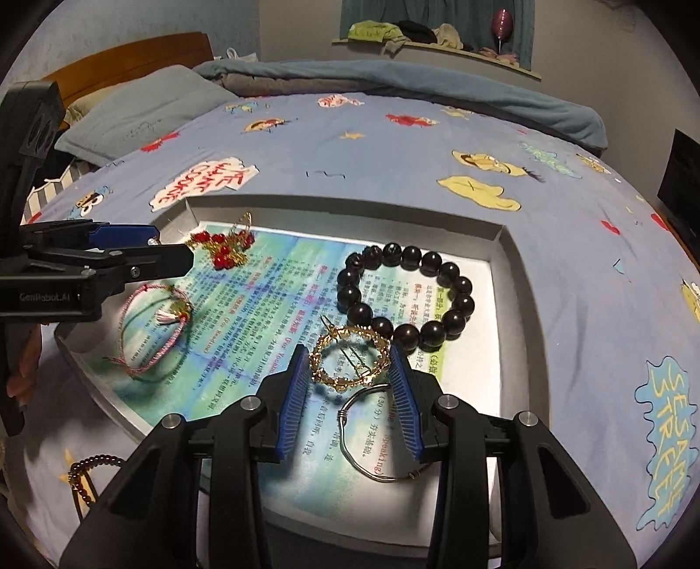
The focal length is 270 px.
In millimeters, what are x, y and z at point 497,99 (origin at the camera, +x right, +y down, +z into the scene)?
(540, -671, 674)

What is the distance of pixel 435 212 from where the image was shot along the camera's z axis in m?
0.179

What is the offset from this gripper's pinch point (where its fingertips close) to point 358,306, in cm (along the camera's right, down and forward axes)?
(0.6, -2.6, 2.1)

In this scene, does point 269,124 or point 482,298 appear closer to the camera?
point 482,298

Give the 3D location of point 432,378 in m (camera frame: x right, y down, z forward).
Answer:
(0.031, 0.034, 0.091)

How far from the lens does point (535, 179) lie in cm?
32.4

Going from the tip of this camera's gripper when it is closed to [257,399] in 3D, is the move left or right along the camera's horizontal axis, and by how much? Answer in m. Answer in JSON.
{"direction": "left", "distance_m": 0.030}

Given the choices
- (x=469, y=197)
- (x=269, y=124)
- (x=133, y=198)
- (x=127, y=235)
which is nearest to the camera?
(x=127, y=235)

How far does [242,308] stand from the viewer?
0.167 metres

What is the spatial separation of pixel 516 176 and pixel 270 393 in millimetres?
422

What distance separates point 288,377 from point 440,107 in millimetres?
935

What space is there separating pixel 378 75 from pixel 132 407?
1107 mm

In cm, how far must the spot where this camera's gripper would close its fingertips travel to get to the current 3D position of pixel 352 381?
1.1

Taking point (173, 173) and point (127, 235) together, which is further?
point (173, 173)

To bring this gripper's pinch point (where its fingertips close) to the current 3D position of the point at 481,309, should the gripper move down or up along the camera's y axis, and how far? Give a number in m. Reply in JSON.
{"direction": "up", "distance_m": 0.022}

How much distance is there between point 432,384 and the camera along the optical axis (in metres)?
0.088

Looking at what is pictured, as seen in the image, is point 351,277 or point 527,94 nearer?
point 351,277

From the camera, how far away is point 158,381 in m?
0.127

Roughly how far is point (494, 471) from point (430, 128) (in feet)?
1.966

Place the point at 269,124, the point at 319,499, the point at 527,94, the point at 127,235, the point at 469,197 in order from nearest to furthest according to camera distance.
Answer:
1. the point at 319,499
2. the point at 127,235
3. the point at 469,197
4. the point at 269,124
5. the point at 527,94

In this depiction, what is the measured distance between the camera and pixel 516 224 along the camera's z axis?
22.6cm

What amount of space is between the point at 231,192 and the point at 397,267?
0.746ft

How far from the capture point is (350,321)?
15.0cm

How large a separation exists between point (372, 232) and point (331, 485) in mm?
168

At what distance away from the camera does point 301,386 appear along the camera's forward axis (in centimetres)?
10.0

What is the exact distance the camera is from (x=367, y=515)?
0.269 ft

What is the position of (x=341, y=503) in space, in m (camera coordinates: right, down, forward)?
(-0.002, 0.091, 0.086)
